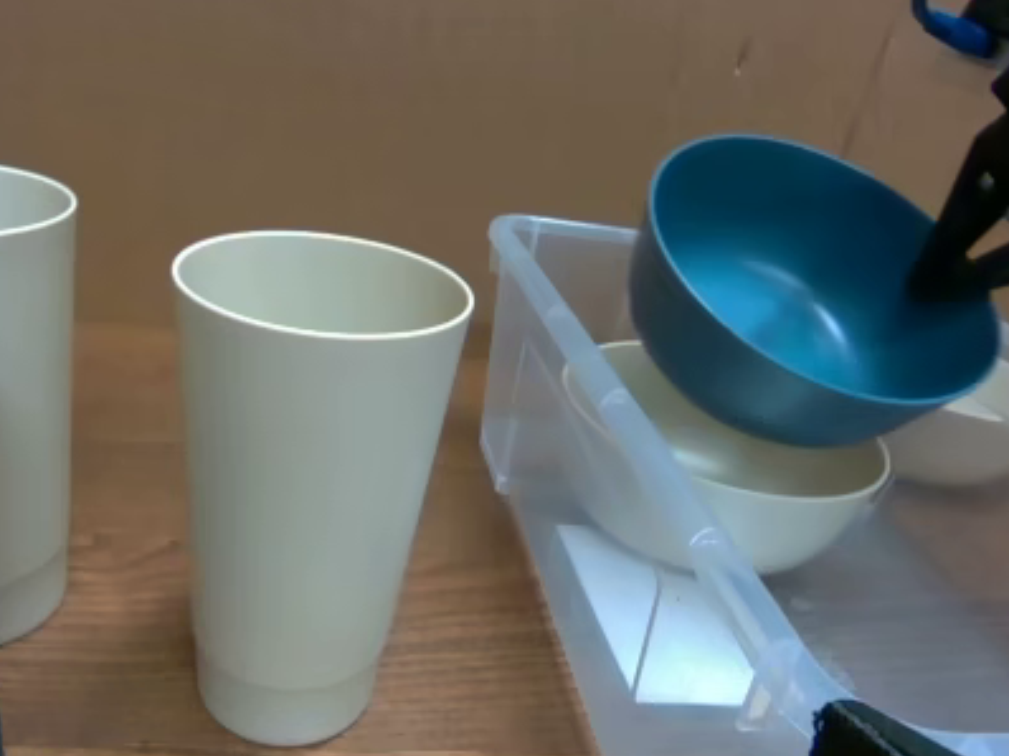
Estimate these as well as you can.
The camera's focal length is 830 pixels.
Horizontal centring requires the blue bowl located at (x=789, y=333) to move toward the left.
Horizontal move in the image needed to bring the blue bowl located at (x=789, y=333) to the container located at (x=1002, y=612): right.
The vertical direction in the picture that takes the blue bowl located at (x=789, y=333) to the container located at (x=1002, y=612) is down.
